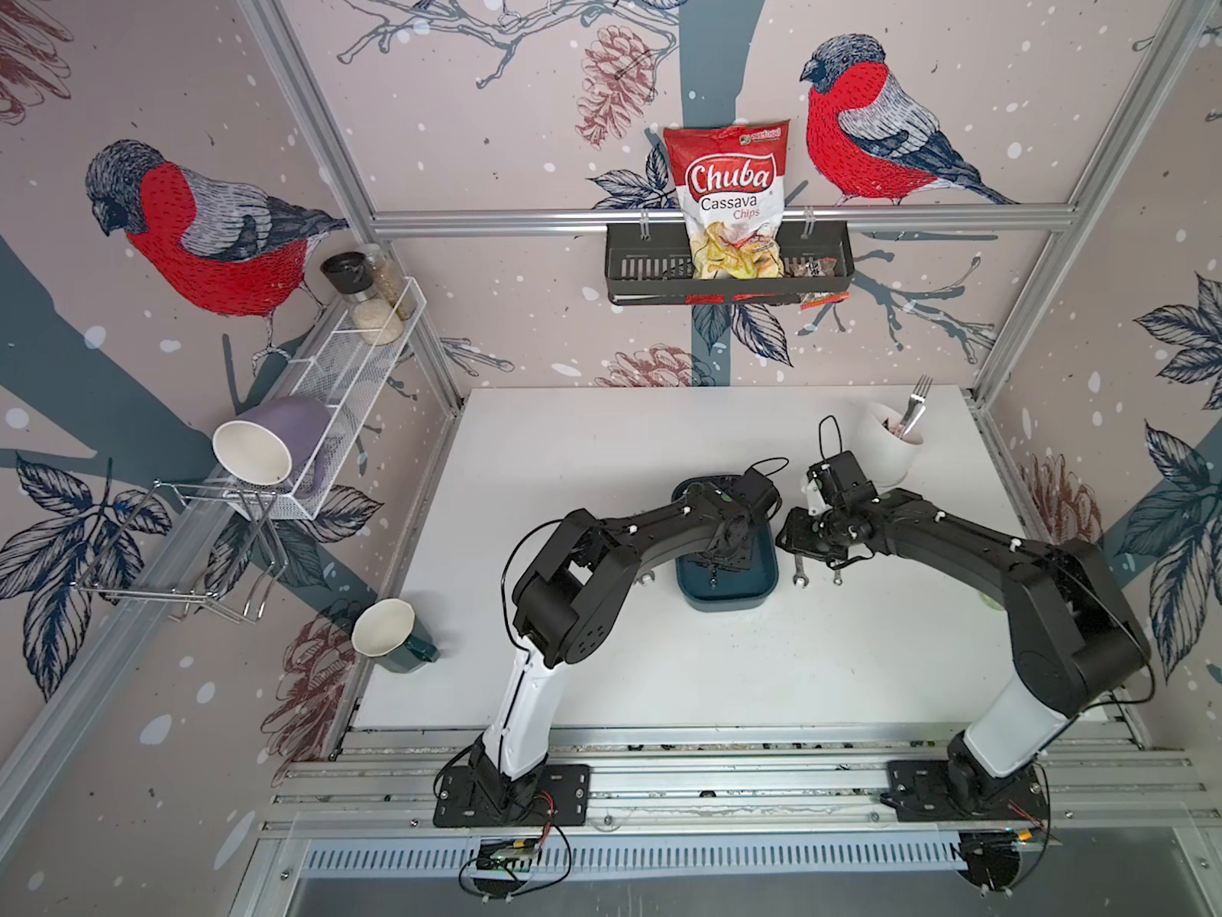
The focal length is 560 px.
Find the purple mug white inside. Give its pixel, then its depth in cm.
(290, 425), 68.1 cm
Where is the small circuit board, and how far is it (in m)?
(518, 855), 0.708 m
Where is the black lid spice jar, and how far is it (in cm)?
(374, 323), 84.6 cm
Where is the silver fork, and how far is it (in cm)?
(916, 400), 105.4 cm
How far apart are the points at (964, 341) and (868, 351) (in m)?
0.210
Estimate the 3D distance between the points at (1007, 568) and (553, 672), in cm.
44.4
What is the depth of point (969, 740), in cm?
64.9
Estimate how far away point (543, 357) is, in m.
1.216
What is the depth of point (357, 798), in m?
0.770
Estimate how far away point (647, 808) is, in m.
0.742
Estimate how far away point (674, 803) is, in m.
0.748
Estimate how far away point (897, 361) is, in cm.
123.6
